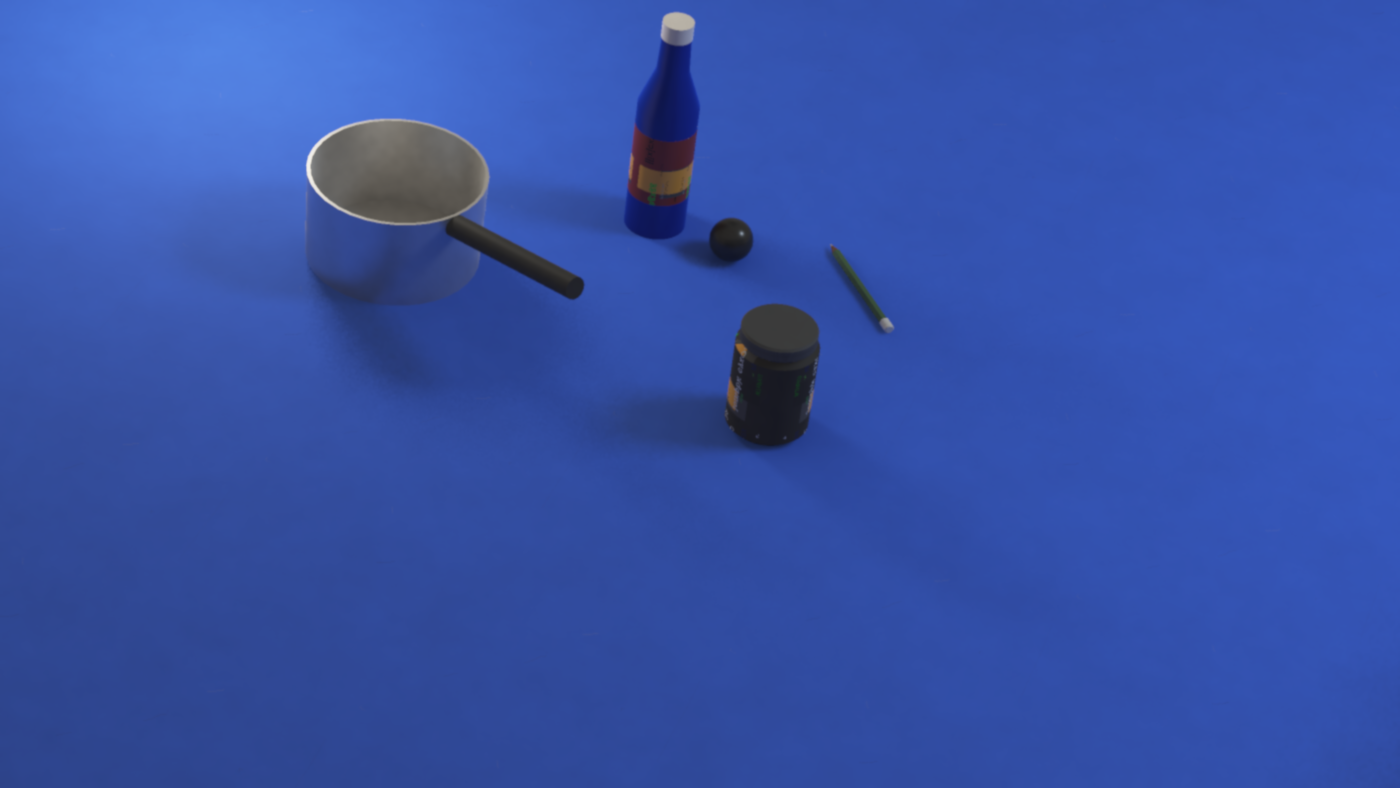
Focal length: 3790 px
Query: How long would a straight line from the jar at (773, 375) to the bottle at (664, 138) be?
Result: Close to 1.1 ft.
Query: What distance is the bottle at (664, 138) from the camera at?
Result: Somewhere near 11.7 ft.
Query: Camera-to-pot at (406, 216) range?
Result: Roughly 11.9 ft from the viewpoint.
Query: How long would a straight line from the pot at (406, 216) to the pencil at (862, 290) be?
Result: I get 1.5 ft.
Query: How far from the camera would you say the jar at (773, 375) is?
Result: 11.0 ft, roughly.
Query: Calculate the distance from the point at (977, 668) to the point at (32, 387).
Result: 2.9 ft
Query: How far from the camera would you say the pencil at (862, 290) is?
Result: Maybe 11.8 ft.
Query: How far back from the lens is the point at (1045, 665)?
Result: The point at (1045, 665) sits about 10.6 ft away.
